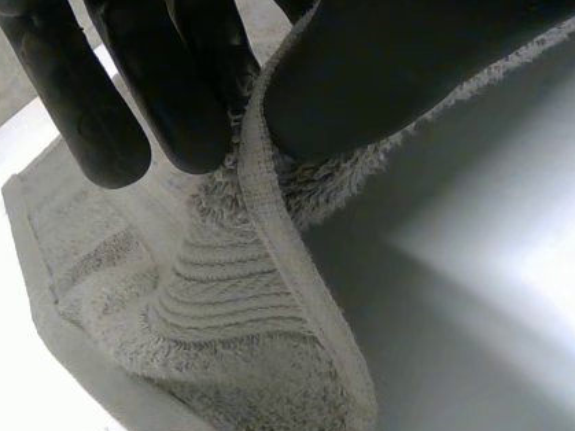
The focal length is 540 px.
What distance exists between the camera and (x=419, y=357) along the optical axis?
16.5cm

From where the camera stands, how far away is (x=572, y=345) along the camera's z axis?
14.9 cm

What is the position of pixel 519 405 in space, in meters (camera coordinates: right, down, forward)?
(0.060, 0.049, 0.145)

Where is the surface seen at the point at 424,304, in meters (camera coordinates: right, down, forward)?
(0.043, 0.028, 0.175)

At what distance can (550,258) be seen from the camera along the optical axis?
0.546 feet

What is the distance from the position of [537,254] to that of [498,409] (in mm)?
50

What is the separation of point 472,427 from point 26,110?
2.101ft

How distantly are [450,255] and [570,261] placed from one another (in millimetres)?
35

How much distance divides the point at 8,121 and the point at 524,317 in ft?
2.14

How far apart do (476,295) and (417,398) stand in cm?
3.6

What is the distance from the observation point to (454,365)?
15.9 centimetres

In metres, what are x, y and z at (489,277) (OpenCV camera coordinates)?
(0.062, 0.019, 0.171)

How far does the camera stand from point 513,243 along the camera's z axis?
17.5cm

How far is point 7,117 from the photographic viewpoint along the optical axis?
2.129ft

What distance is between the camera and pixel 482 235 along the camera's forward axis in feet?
0.60

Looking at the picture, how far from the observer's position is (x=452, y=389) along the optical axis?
15.5 centimetres

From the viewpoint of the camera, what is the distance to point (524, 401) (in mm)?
145
